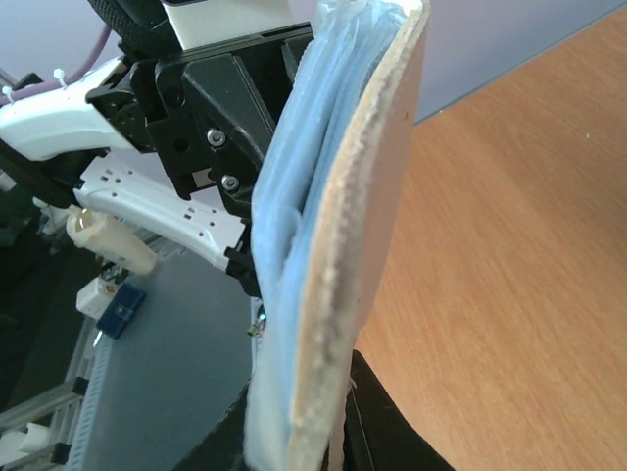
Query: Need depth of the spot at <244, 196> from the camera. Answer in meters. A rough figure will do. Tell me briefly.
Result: The camera is separated from the spot at <244, 196> by 0.16m.
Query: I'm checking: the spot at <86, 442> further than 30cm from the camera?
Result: Yes.
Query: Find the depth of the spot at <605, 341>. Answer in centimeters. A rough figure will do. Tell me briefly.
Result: In camera coordinates, the spot at <605, 341> has a depth of 35cm.
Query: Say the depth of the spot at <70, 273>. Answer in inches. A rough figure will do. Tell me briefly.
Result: The z-distance from the camera to the spot at <70, 273> is 126in.
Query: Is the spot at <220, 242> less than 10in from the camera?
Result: No.
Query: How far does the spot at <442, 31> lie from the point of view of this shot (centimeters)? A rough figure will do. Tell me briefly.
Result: The range from the camera to the spot at <442, 31> is 65cm.
